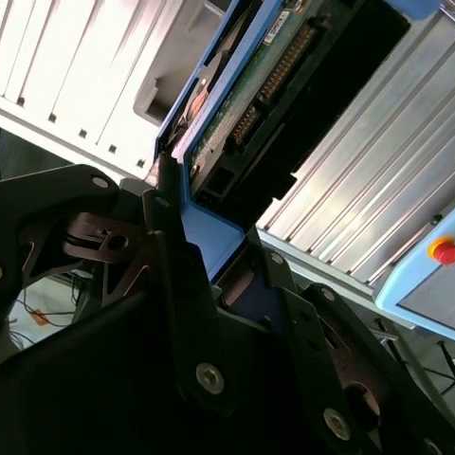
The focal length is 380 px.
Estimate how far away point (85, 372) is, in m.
0.06
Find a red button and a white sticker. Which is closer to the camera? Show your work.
Red button: pixel (445, 253), depth ≈ 47.7 cm
White sticker: pixel (282, 18), depth ≈ 12.4 cm
Comparison: 12.4 < 47.7
Answer: white sticker
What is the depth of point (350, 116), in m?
0.45
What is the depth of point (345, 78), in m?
0.11
